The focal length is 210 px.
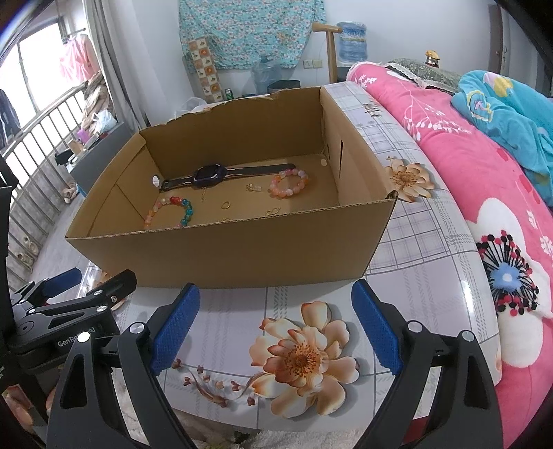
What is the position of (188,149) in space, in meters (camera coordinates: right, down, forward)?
(-0.139, -0.130, 0.310)

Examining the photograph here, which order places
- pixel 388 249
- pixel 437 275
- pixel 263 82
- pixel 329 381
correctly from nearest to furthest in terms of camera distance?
pixel 329 381 < pixel 437 275 < pixel 388 249 < pixel 263 82

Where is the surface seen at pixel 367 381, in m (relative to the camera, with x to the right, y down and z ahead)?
(0.081, 0.133, 0.136)

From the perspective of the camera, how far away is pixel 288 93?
0.26 meters

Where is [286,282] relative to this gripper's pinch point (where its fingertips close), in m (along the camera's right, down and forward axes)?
(0.011, 0.015, 0.069)

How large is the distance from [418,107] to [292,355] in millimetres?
523

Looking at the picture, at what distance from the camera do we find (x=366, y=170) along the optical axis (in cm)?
14.1

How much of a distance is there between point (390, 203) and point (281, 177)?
0.674ft

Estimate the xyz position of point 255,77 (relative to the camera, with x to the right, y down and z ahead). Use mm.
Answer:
(-167, -1365, 1560)

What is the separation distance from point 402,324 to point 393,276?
0.14 metres

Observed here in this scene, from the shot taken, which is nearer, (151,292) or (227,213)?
(151,292)

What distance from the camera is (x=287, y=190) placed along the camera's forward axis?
27.1 cm

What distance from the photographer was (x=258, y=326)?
187 mm

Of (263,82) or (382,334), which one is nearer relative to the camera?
(382,334)

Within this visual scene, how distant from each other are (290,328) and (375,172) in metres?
0.15

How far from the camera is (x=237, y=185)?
0.31 meters

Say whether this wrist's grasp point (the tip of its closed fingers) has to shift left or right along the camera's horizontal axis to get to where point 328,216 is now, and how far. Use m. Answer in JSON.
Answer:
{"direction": "right", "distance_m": 0.028}

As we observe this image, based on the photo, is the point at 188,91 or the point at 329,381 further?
the point at 188,91

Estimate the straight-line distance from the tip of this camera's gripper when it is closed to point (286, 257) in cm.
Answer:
3.0

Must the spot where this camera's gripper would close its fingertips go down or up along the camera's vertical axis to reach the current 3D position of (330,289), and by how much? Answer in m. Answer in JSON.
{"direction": "down", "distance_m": 0.023}

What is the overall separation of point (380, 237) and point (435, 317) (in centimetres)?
11.0

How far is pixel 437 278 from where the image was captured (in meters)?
0.16

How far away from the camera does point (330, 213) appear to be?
11.2 centimetres

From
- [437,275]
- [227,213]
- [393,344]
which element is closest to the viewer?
[393,344]

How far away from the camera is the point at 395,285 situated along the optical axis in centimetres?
18.0

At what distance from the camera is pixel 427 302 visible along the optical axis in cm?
15.6

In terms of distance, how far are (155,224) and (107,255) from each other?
136 millimetres
